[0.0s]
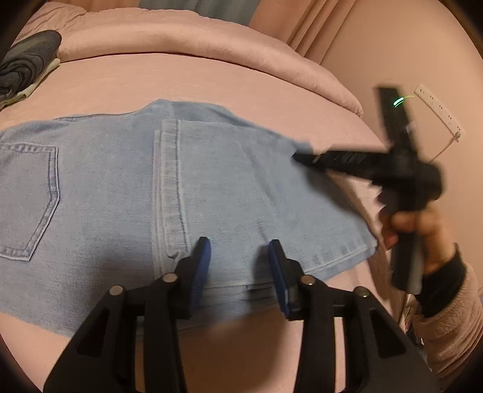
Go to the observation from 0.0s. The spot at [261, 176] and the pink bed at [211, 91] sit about 0.183 m from each other.
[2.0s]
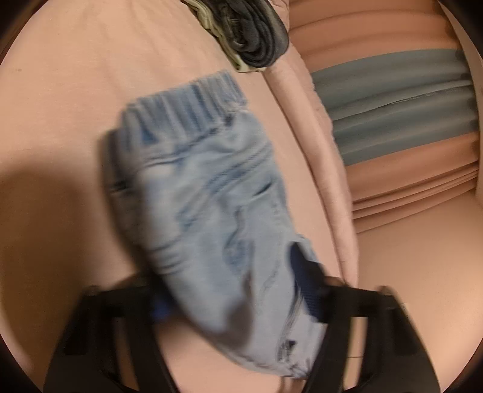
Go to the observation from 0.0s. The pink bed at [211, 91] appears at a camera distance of 0.252 m.
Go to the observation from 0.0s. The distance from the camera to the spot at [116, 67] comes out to 0.218 m.
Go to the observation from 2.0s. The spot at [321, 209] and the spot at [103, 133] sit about 0.608 m from each other.
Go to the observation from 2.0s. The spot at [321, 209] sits 0.578 m from the camera.
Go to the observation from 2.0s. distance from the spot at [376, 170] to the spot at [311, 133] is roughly 1.150 m
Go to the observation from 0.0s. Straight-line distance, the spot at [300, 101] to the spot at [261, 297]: 0.432 m.
